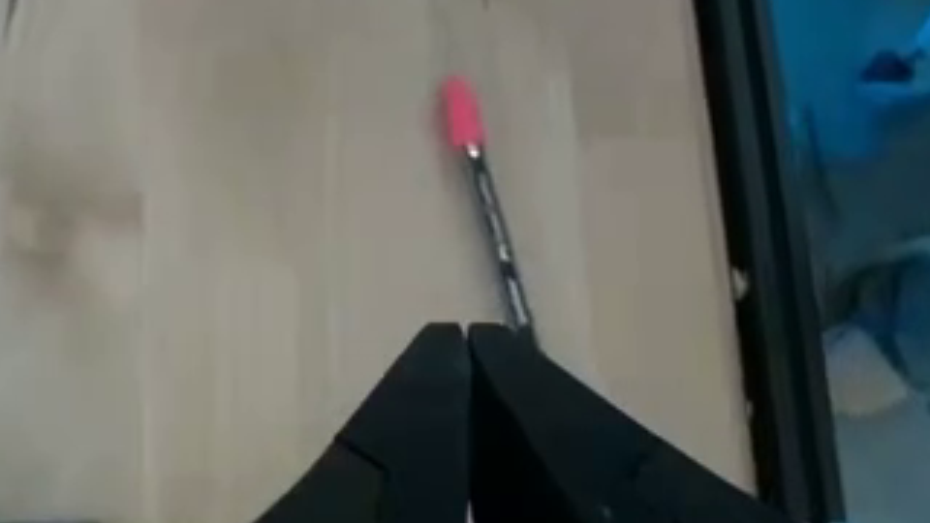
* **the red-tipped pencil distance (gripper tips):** 21.1 cm
